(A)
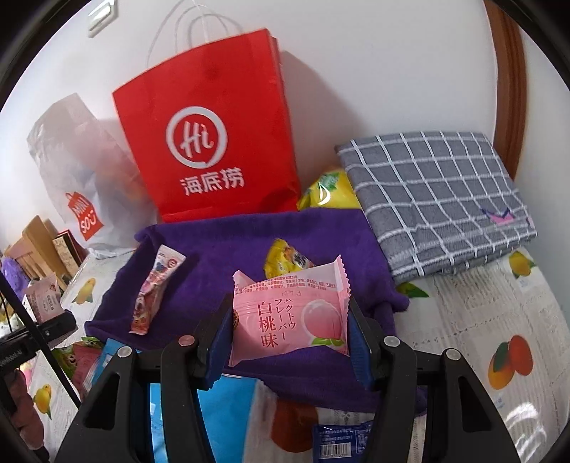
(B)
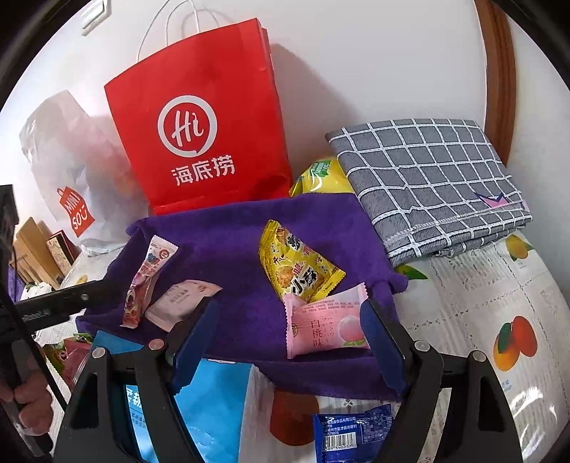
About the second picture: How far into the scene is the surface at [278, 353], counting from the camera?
6.5 inches
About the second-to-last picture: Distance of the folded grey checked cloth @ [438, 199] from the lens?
9.9 inches
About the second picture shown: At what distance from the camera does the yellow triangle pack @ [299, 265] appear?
7.4 inches
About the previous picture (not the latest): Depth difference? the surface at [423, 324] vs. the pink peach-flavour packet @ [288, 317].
2.8 inches
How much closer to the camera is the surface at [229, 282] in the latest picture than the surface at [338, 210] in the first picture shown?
1.7 inches
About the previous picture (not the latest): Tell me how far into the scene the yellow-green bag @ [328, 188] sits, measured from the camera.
11.7 inches
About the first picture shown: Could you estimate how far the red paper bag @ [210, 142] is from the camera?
9.4 inches
